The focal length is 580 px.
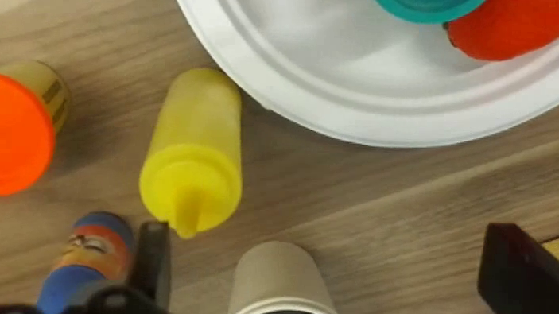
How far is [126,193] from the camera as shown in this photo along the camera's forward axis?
0.29 metres

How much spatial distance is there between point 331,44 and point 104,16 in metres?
0.10

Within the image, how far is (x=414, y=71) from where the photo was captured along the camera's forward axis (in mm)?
272

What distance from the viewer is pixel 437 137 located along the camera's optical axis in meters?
0.27

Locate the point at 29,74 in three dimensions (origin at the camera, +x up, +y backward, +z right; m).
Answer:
(0.036, -0.244, -0.108)

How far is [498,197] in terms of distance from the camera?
12.08 inches

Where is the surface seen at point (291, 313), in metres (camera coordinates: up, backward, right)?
(-0.081, -0.302, 0.006)

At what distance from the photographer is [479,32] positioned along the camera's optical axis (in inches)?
9.12

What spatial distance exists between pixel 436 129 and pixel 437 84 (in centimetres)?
2.1

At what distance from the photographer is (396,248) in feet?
1.03

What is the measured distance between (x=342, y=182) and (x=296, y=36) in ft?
0.26

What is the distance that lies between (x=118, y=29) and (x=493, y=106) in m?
0.17

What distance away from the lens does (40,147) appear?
225 millimetres

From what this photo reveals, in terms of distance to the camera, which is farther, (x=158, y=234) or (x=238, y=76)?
(x=238, y=76)

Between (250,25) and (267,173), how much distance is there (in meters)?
0.08

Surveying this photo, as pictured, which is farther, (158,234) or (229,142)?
(229,142)

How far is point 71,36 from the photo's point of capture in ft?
0.86

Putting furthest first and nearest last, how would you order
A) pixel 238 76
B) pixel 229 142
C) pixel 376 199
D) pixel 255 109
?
1. pixel 376 199
2. pixel 255 109
3. pixel 238 76
4. pixel 229 142

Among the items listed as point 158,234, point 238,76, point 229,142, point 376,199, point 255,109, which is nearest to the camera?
point 158,234

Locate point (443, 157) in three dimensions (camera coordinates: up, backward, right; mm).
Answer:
(0, -296, 79)

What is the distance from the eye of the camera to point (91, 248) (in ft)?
0.86

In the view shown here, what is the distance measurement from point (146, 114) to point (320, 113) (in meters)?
0.08

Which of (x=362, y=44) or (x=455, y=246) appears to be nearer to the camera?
(x=362, y=44)
